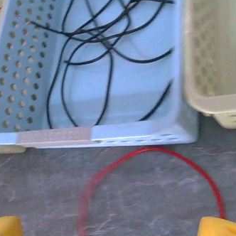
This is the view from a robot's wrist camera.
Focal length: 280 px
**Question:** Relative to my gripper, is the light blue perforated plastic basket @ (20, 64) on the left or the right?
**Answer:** left

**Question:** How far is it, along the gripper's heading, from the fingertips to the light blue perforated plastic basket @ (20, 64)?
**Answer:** about 258 millimeters

